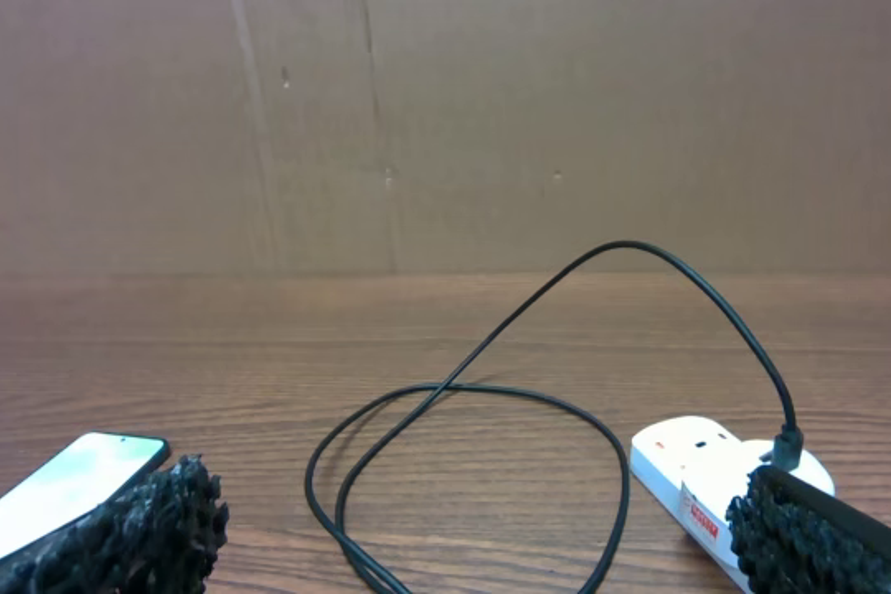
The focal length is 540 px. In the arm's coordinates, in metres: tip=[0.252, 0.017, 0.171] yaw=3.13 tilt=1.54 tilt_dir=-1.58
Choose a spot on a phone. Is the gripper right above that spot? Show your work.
Phone: at (98, 467)
Spot straight below the gripper: below the picture
Error right in the picture: about -0.271 m
Error up in the picture: about 0.194 m
Picture right, in the arm's axes = (cos(yaw), sin(yaw)) = (cos(3.13), sin(3.13)) = (-1.000, 0.012)
Picture up, in the arm's axes = (-sin(yaw), cos(yaw)) = (-0.012, -1.000)
Move = error right * picture right + error up * picture up = -0.271 * (-1.000, 0.012) + 0.194 * (-0.012, -1.000) = (0.269, -0.197) m
Target = tip + move = (0.252, 0.017) + (0.269, -0.197) = (0.521, -0.180) m
Length of the move = sqrt(0.269^2 + (-0.197)^2) = 0.333 m
Lined up (within 0.02 m)? 0.333 >= 0.02, so no
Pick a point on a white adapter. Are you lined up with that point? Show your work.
White adapter: at (698, 444)
Spot straight below the gripper: below the picture
Error right in the picture: about 0.120 m
Error up in the picture: about 0.182 m
Picture right, in the arm's axes = (cos(yaw), sin(yaw)) = (cos(3.13), sin(3.13)) = (-1.000, 0.012)
Picture up, in the arm's axes = (-sin(yaw), cos(yaw)) = (-0.012, -1.000)
Move = error right * picture right + error up * picture up = 0.120 * (-1.000, 0.012) + 0.182 * (-0.012, -1.000) = (-0.122, -0.181) m
Target = tip + move = (0.252, 0.017) + (-0.122, -0.181) = (0.130, -0.164) m
Length of the move = sqrt((-0.122)^2 + (-0.181)^2) = 0.218 m
Lined up (within 0.02 m)? 0.218 >= 0.02, so no
